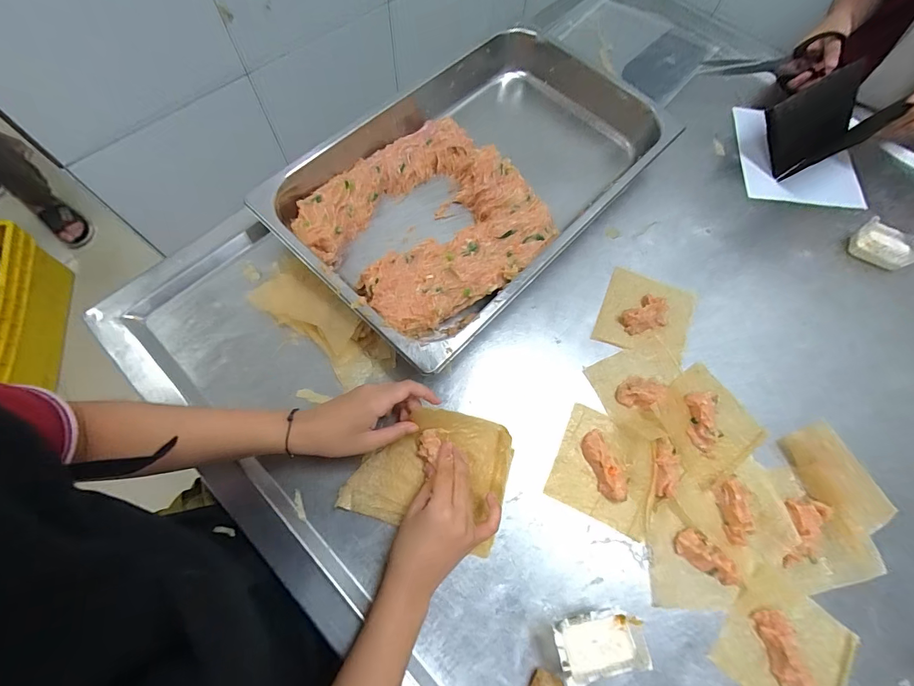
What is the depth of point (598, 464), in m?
0.44
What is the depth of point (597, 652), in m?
0.36
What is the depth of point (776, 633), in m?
0.38
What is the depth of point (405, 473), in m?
0.42
